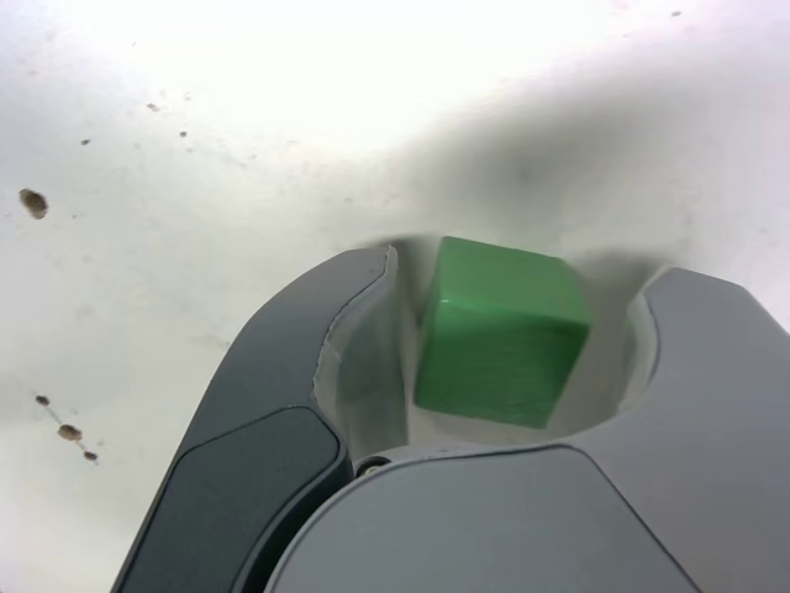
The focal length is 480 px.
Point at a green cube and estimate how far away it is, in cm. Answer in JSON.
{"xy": [500, 335], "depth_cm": 12.4}
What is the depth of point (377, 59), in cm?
13.2
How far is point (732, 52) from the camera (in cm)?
12.3
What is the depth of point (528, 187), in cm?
14.6
